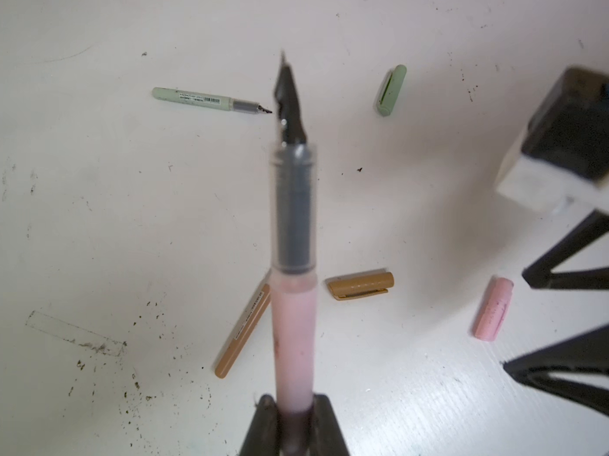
What lateral and vertical jog brings the TCP onto the line toward the pink pen @ (x=293, y=329), in cm?
Answer: Left by 0.0 centimeters; up by 3.6 centimeters.
